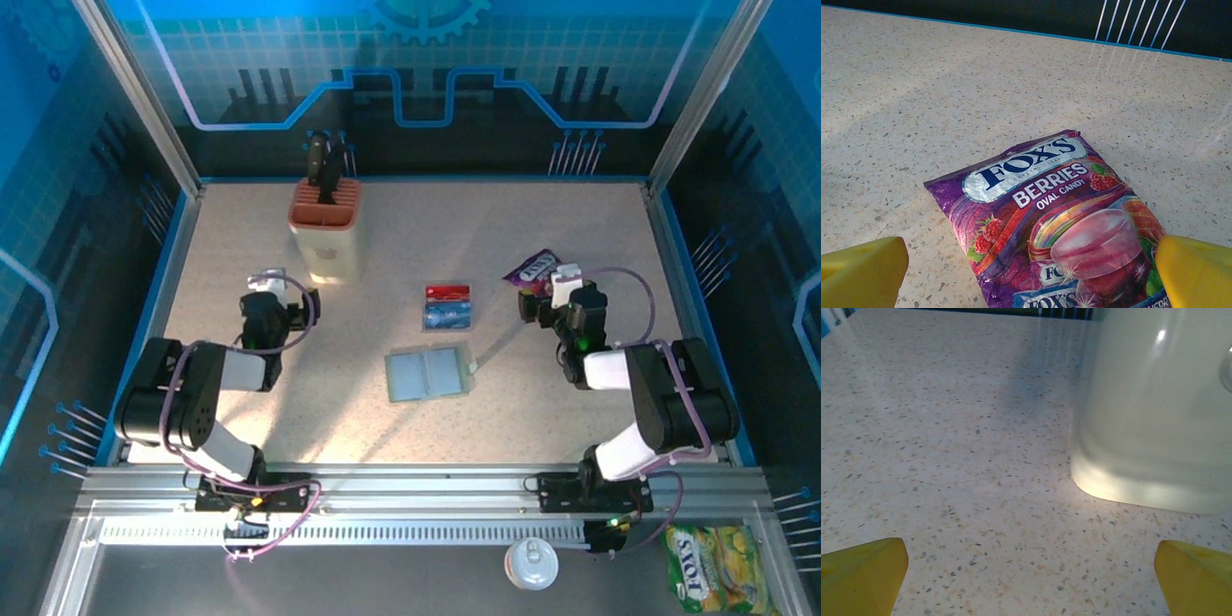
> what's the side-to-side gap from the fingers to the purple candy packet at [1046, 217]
right 0.4 in
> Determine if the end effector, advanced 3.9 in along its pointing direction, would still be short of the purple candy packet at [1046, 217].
no
